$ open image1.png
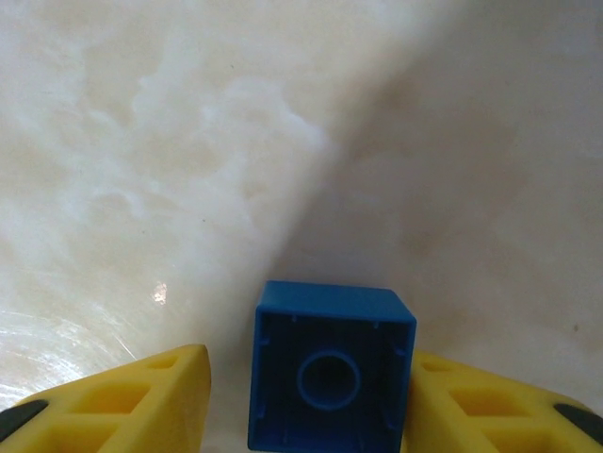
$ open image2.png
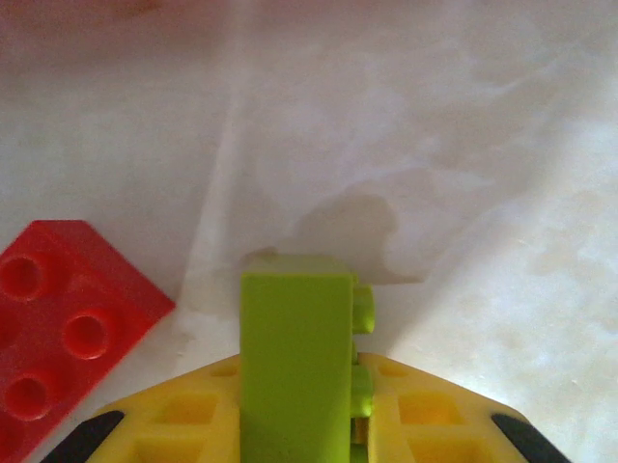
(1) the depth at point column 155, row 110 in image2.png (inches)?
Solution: 3.7
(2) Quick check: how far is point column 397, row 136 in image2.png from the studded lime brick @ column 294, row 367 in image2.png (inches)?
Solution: 2.5
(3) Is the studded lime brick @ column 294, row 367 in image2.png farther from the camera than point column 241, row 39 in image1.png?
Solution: no
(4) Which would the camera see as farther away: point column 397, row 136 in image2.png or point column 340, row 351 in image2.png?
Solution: point column 397, row 136 in image2.png
